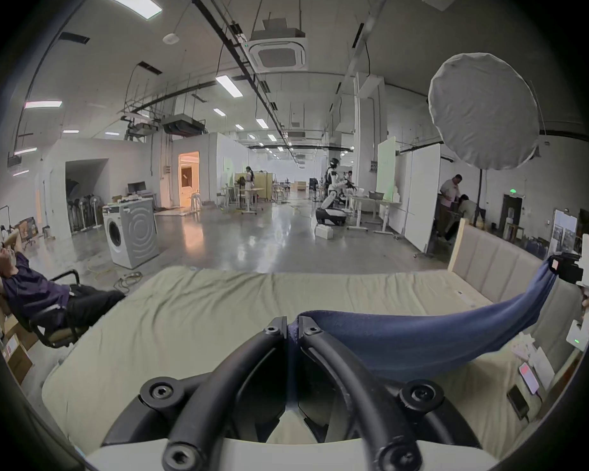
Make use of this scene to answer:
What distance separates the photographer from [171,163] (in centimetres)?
602.9

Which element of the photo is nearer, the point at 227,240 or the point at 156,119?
the point at 227,240

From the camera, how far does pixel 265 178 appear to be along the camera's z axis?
683.6cm

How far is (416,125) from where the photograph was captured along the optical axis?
5700mm

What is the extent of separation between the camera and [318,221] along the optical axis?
4136mm

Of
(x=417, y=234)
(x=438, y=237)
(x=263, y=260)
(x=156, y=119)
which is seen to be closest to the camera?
(x=263, y=260)

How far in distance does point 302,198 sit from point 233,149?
11.833 ft

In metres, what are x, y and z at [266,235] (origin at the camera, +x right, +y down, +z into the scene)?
(-0.525, -0.001, 3.412)

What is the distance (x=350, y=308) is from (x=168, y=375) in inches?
28.57

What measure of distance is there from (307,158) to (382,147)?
361.3 centimetres

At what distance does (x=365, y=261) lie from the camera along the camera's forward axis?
7.570ft

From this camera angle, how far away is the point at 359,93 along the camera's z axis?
3547mm

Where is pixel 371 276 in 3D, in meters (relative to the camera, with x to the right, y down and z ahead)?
(0.449, 0.238, 0.973)

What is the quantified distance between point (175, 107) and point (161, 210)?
413.7cm

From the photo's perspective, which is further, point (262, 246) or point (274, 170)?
point (274, 170)

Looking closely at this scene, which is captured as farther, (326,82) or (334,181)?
(326,82)

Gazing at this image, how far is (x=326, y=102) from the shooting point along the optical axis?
600.2 cm

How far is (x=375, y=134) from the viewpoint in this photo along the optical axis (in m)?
5.033

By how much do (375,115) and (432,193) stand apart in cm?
433.7

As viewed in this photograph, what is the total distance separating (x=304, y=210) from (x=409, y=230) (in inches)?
139.03

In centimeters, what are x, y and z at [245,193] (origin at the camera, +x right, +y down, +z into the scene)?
(-160.7, -138.7, 572.8)

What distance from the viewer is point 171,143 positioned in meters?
5.785

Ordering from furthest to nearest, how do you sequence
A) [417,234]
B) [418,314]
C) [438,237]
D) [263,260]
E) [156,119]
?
1. [156,119]
2. [438,237]
3. [417,234]
4. [263,260]
5. [418,314]
